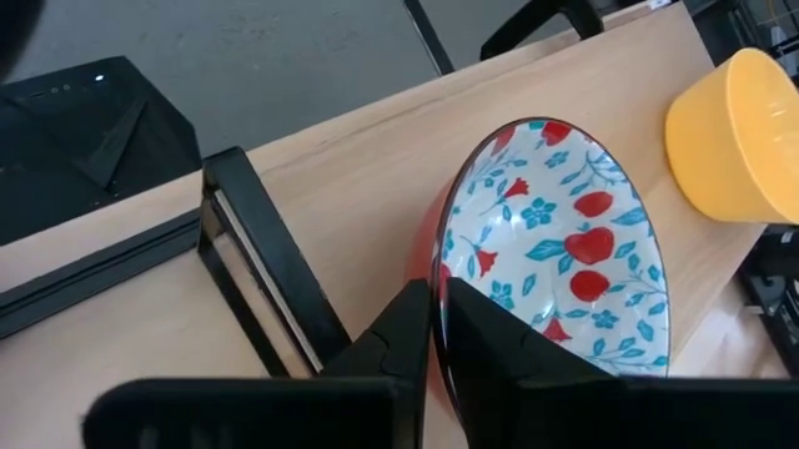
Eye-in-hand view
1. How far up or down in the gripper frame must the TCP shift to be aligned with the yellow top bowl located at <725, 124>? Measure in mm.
up 33
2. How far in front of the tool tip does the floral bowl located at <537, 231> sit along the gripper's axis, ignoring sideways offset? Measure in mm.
56
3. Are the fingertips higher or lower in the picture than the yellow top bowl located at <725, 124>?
lower
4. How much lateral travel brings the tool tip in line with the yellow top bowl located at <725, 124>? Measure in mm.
right 180
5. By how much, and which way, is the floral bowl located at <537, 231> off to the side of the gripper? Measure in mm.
right 44
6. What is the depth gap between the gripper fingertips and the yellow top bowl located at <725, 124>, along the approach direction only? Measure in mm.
147
